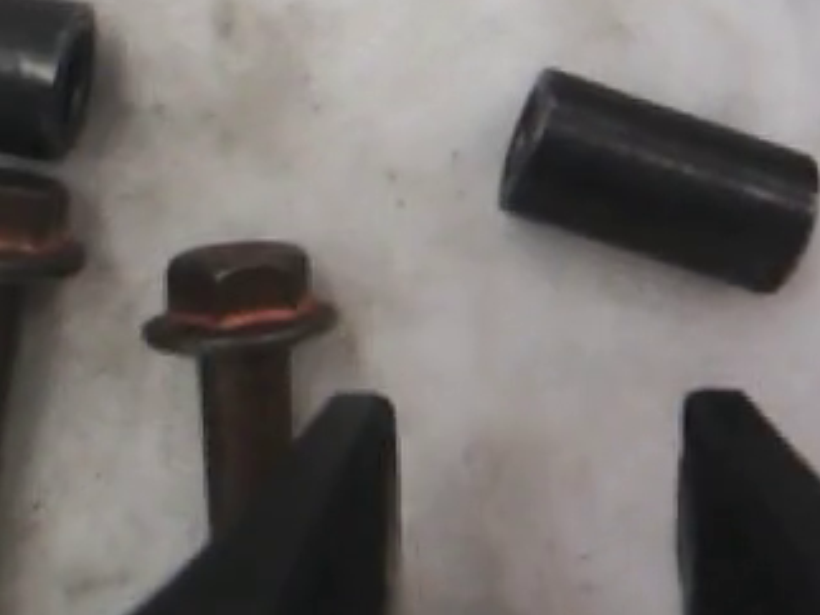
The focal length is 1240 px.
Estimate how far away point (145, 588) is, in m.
0.143
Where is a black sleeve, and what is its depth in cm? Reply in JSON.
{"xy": [661, 176], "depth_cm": 13.6}
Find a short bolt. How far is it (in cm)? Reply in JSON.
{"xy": [242, 324], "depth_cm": 13.0}
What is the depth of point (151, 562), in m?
0.143
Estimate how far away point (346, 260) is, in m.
0.146
